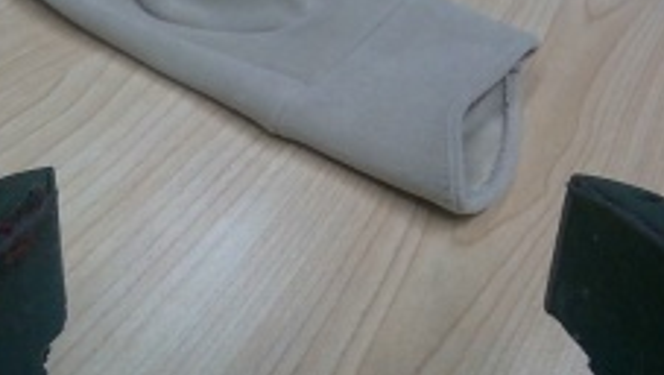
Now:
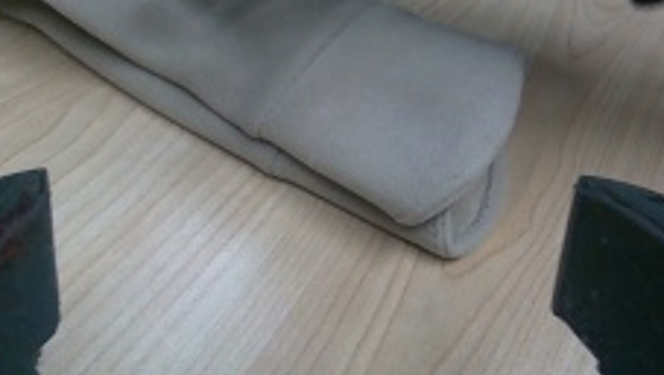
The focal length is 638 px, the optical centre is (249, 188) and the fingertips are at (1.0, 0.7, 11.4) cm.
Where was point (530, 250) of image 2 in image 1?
[545, 217]
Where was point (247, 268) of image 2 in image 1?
[249, 234]
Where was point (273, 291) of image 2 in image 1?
[276, 257]
